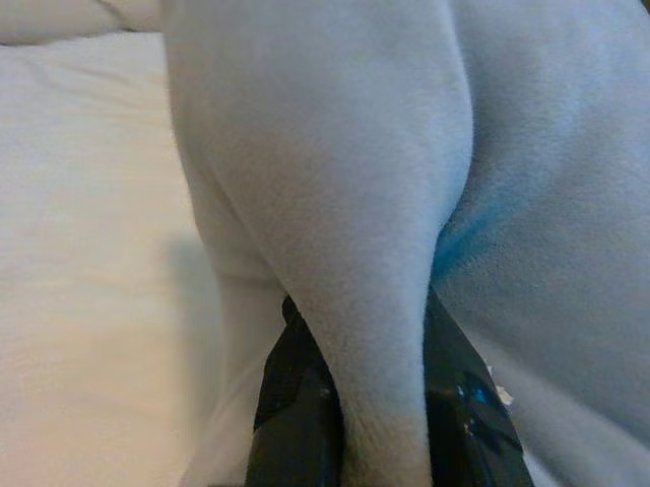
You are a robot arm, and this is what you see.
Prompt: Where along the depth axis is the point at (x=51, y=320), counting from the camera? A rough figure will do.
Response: around 35 centimeters

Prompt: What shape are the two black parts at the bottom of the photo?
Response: They are wide at the bottom and taper to narrower tips at the top.

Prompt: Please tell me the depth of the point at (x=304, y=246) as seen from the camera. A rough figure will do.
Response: around 6 centimeters

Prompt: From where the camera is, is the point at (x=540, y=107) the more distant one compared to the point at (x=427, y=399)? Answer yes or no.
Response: yes

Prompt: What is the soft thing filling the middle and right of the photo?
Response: Grey fleecy fabric

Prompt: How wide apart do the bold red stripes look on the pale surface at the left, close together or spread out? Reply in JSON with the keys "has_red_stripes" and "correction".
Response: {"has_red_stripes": false, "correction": "The pale surface at the left is plain, with no red stripes."}

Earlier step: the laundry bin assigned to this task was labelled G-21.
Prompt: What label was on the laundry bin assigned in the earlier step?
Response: The laundry bin was labelled G-21.

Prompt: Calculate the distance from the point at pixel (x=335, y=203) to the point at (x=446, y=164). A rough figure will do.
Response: around 2 centimeters

